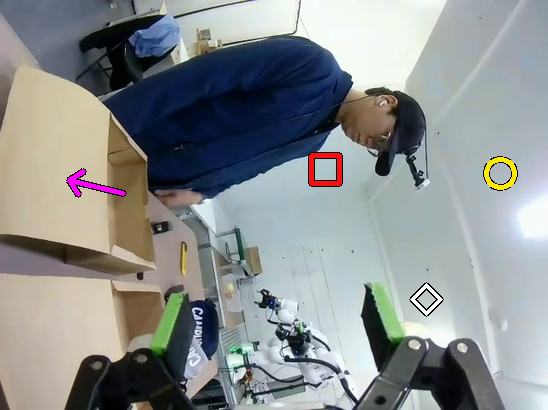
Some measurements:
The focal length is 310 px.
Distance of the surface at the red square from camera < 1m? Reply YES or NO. NO.
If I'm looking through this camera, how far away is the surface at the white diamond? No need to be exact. Approx. 2.7m.
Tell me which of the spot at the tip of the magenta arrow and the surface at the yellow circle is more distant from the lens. The surface at the yellow circle.
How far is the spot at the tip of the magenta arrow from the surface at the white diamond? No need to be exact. Approx. 3.1m.
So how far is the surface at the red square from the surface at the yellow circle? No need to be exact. Approx. 2.0m.
